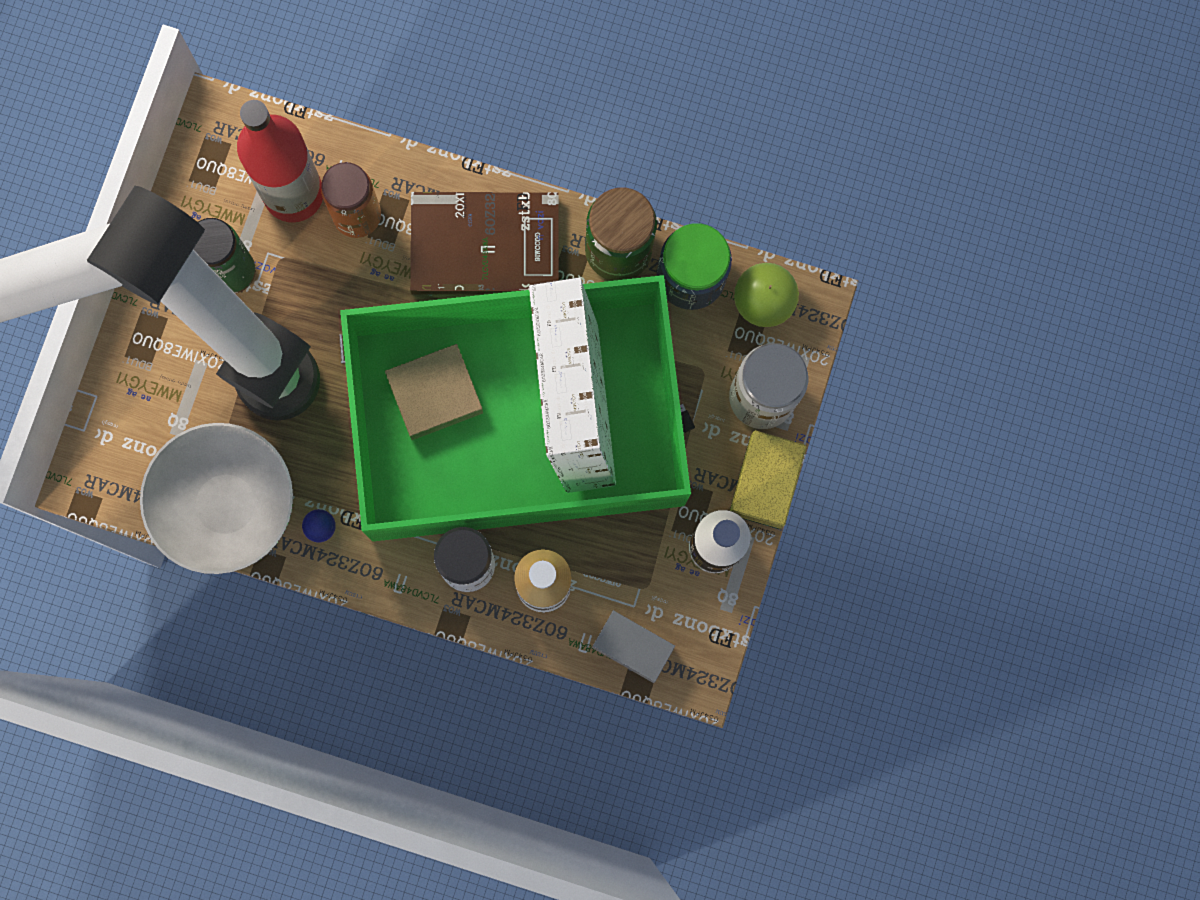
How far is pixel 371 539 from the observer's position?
2.225 metres

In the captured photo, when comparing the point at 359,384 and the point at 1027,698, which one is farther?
the point at 1027,698

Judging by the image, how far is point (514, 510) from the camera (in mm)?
2137

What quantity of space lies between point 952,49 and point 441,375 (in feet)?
4.331

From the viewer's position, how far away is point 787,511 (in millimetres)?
2226

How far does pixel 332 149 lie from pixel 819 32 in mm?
1120

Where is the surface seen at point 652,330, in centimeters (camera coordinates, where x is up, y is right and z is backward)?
(14.7, 6.5, -229.2)

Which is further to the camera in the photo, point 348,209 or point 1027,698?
point 1027,698

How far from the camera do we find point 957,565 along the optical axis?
300.0 cm

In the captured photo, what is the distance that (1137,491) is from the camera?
302.5 centimetres

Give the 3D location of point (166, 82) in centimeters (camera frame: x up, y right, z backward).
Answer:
(44.2, -52.1, -223.7)

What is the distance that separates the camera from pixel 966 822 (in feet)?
9.641

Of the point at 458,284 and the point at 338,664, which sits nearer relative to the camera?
the point at 458,284

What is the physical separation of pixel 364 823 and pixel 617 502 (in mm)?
476

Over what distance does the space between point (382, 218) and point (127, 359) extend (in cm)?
35.7

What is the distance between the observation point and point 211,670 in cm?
294.9

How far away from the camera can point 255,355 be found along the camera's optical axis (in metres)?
2.050
